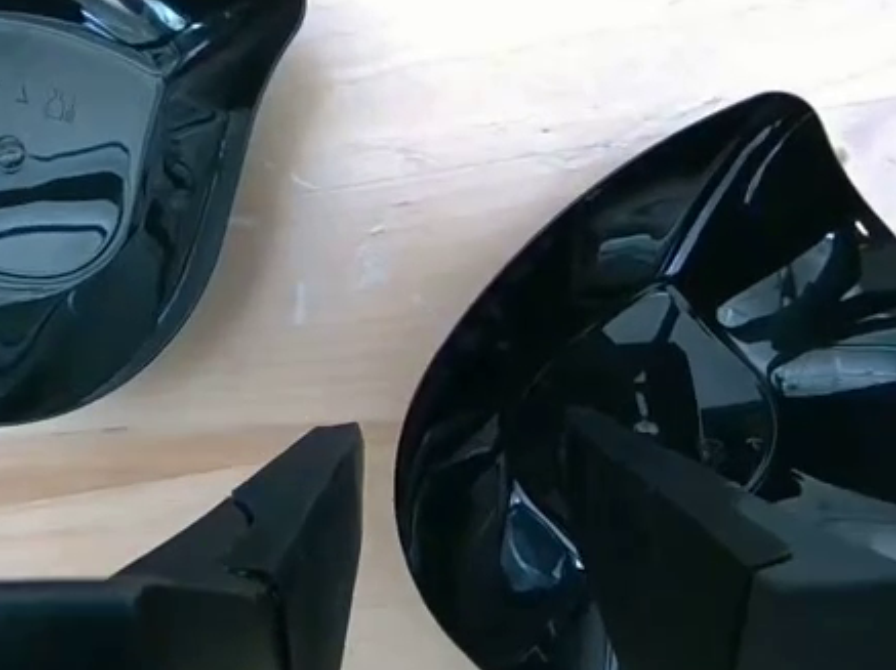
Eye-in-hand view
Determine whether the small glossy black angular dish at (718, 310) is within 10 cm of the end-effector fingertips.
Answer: yes
